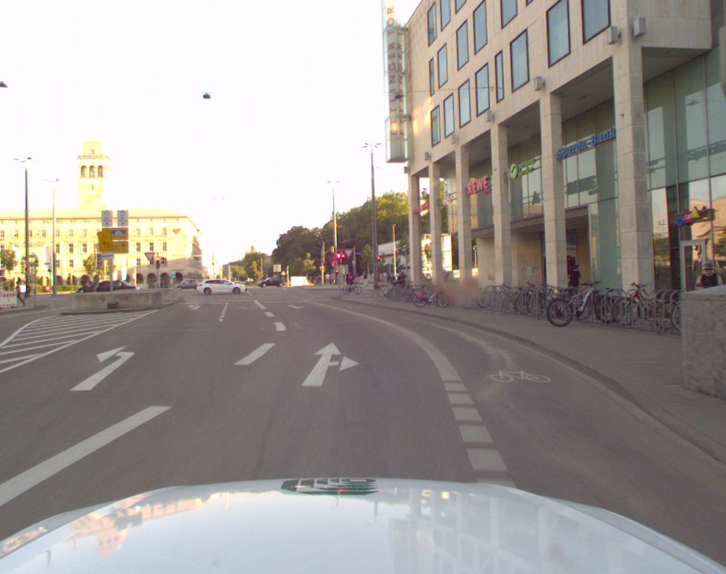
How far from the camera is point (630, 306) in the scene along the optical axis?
14613 millimetres

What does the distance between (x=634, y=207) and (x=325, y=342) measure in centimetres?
1353

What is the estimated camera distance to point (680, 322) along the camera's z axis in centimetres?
692

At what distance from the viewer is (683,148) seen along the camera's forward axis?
22.7 meters

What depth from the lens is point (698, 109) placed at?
2185 cm

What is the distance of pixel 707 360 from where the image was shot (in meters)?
6.57

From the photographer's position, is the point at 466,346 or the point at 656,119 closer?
the point at 466,346

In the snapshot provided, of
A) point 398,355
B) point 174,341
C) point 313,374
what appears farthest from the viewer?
point 174,341

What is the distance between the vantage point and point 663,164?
23.7 m

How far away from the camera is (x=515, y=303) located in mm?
19224

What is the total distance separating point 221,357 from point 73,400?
3554 mm

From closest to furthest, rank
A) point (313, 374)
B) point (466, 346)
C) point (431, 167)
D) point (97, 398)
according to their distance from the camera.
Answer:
point (97, 398), point (313, 374), point (466, 346), point (431, 167)

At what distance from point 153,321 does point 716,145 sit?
20.4 meters

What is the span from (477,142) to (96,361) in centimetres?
2925

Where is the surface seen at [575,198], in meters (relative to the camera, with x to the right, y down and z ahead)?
(10.51, -4.44, 29.59)

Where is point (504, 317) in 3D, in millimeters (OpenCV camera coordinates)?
(4273, 910, 18229)

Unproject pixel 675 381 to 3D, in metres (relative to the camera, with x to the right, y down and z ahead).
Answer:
(3.62, 1.07, 7.13)

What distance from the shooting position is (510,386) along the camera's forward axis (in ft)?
24.4

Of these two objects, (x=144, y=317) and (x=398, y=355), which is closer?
(x=398, y=355)

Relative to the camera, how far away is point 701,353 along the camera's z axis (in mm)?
6673

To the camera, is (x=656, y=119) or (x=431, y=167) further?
(x=431, y=167)

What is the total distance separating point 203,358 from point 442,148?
1235 inches

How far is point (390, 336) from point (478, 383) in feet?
19.8
